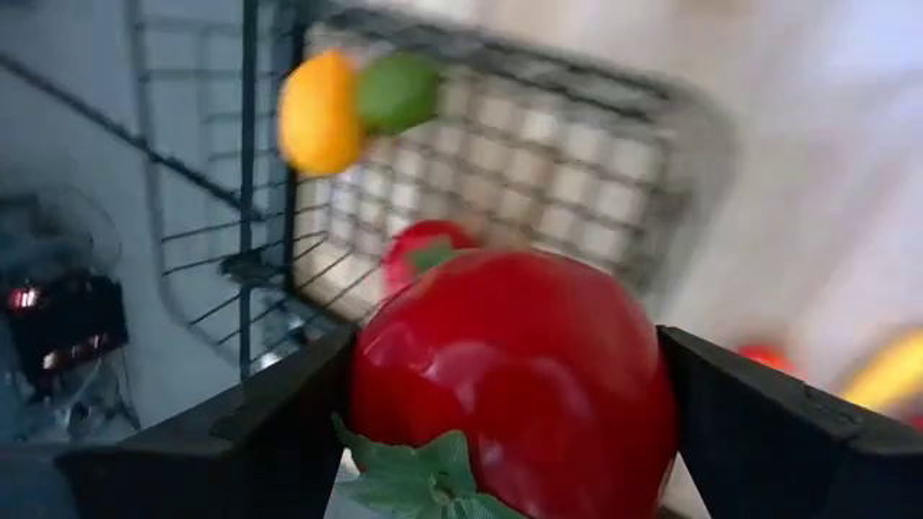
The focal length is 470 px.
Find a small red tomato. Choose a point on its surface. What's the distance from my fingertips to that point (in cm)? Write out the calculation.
Where the fingertips would meet: at (509, 345), depth: about 11.0 cm
Small red tomato: at (430, 238), depth: about 27.9 cm
Forward = object depth - fingertip depth = 27.9 - 11.0 = 16.9 cm
Right of the fingertips: about -3.1 cm
Down from the fingertips: about -3.4 cm
Straight-line distance = sqrt(forward^2 + right^2 + down^2) = sqrt(16.9^2 + (-3.1)^2 + (-3.4)^2) = 17.5 cm
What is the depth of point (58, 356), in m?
2.51
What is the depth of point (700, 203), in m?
0.25
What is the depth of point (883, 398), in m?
0.22
